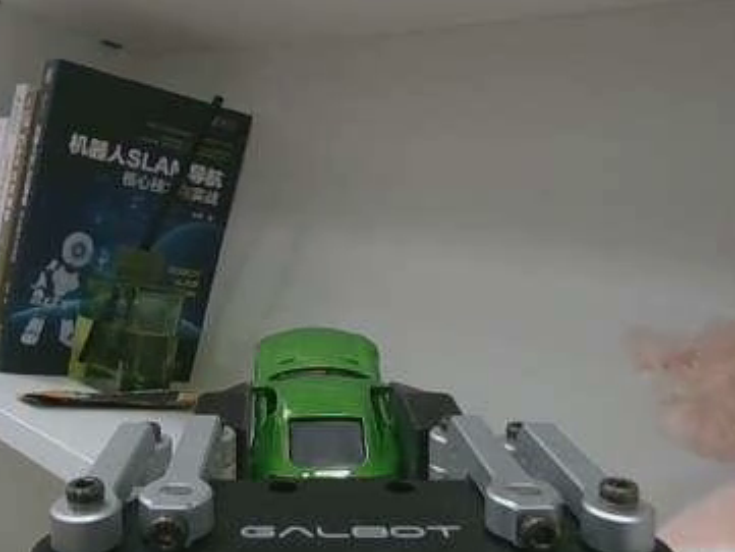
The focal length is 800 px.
- distance from camera to pixel (385, 31): 63.5 centimetres
- measured depth of pixel (444, 31): 60.5 centimetres
- range to pixel (687, 479): 46.8 centimetres
- pixel (49, 351) camera distance: 64.6 centimetres
- real distance pixel (373, 218) to pixel (237, 25): 21.4 centimetres
- pixel (444, 31) to pixel (385, 31) straight line: 5.4 centimetres
- pixel (373, 218) depth (from camera): 63.2 centimetres
